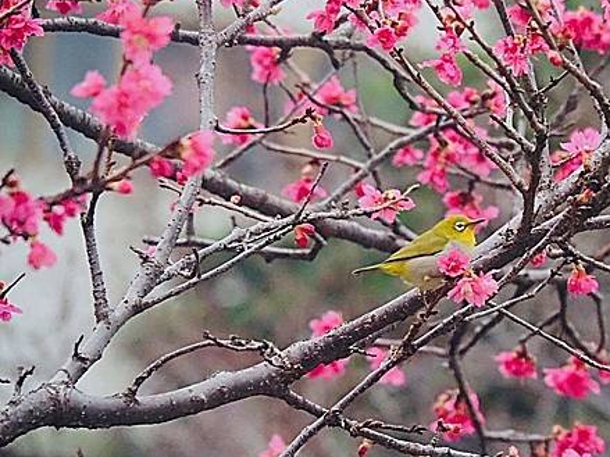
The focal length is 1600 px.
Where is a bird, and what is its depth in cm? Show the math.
Pixel: (428, 252)
Opposite edges: (353, 272), (484, 218)
Span in the image = √((484 − 353)² + (272 − 218)²) = 142 px
Physical span ≈ 10.7 cm
Depth = focal length × physical span ÷ span in the image = 1600 × 10.7 ÷ 142 = 120.6 cm
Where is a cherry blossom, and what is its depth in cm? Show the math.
Pixel: (382, 202)
Opposite edges: (356, 193), (411, 209)
Span in the image = √((411 − 356)² + (209 − 193)²) = 57 px
Physical span ≈ 4.3 cm
Depth = focal length × physical span ÷ span in the image = 1600 × 4.3 ÷ 57 = 120.7 cm
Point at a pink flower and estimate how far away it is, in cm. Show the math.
Pixel: (131, 99)
Opposite edges: (104, 122), (161, 71)
Span in the image = √((161 − 104)² + (122 − 71)²) = 76 px
Physical span ≈ 4.3 cm
Depth = focal length × physical span ÷ span in the image = 1600 × 4.3 ÷ 76 = 90.5 cm
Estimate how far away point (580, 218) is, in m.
1.091
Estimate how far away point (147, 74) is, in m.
0.903
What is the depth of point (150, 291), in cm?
110.3
